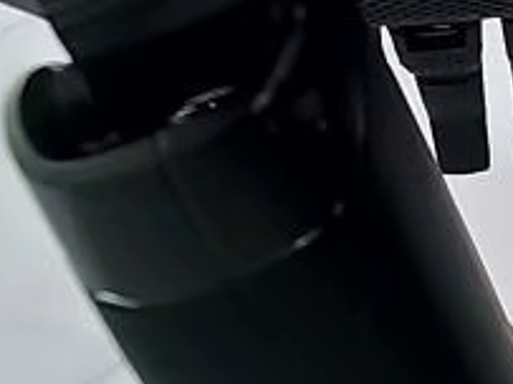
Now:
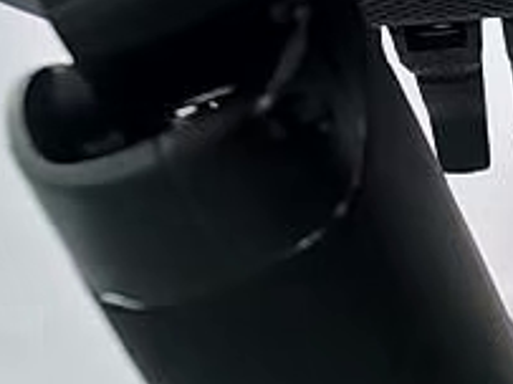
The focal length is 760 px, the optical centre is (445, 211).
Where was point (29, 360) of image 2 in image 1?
hidden
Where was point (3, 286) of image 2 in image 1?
hidden
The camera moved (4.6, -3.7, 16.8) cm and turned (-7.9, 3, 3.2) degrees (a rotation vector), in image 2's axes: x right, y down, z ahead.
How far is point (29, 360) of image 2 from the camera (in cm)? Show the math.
Match in image 1: hidden, so can't triangulate
Estimated depth ~ 56.7 cm
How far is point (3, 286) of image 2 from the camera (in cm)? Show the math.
Match in image 1: hidden, so can't triangulate
Estimated depth ~ 57.9 cm
